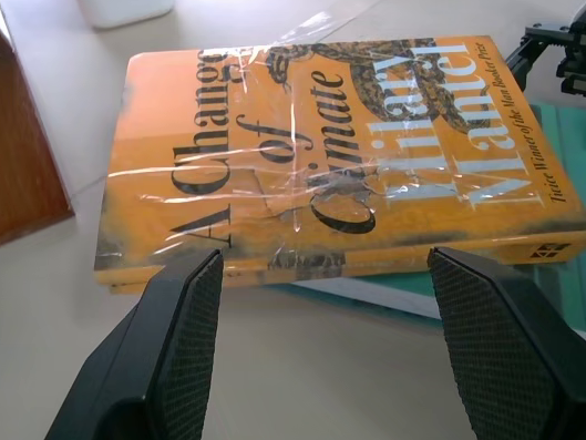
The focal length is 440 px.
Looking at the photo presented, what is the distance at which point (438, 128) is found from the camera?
256 millimetres

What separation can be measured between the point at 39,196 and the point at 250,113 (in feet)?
0.525

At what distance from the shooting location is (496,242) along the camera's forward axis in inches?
8.22

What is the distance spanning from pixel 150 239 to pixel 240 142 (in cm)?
7.9

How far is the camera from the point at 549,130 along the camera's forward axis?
10.88 inches

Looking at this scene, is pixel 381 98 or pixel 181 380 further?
pixel 381 98

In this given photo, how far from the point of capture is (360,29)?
0.427m

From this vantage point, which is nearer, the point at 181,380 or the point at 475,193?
the point at 181,380

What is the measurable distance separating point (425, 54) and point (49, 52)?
33.7cm

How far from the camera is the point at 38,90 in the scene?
0.372 metres

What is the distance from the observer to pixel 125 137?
0.260m

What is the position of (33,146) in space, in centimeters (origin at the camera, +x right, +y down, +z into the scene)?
(-19.5, -5.5, 32.4)

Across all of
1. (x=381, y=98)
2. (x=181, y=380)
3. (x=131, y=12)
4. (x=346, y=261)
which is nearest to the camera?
(x=181, y=380)

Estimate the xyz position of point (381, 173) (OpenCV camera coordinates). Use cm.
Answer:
(4.8, -2.5, 23.7)

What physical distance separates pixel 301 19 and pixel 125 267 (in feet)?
1.081

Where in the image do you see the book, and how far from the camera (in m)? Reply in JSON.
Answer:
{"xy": [340, 151], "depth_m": 0.248}

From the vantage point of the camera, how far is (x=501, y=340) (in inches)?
2.81

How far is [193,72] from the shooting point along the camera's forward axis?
29.4 centimetres
